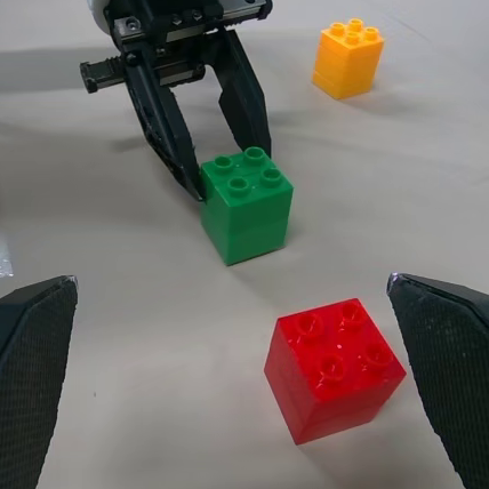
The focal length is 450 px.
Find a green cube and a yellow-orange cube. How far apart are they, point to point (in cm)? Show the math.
Green cube: pixel (248, 203), depth ≈ 18.4 cm
Yellow-orange cube: pixel (347, 59), depth ≈ 28.4 cm
Gap across the image ≈ 12.6 cm
Depth gap = 28.4 - 18.4 = 10.0 cm
Total distance = sqrt(gap across the image^2 + depth gap^2) = sqrt(12.6^2 + 10.0^2) = 16.1 cm
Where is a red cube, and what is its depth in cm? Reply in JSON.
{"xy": [334, 367], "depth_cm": 13.5}
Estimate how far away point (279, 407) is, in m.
0.160
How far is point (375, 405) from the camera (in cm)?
14.3
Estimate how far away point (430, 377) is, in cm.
8.4
